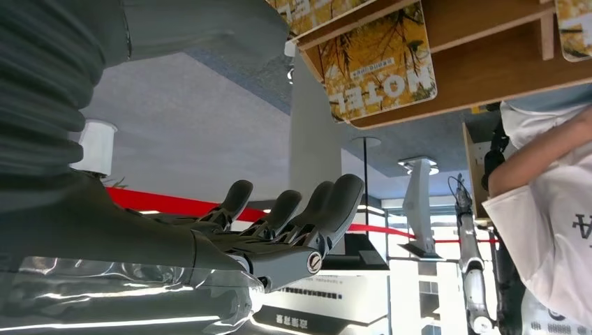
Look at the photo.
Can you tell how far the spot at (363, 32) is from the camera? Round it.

0.15m

